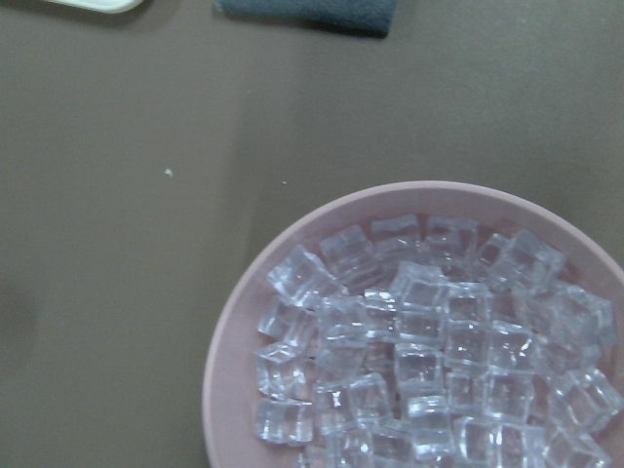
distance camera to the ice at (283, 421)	9.7 inches
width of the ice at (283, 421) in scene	1.2 inches
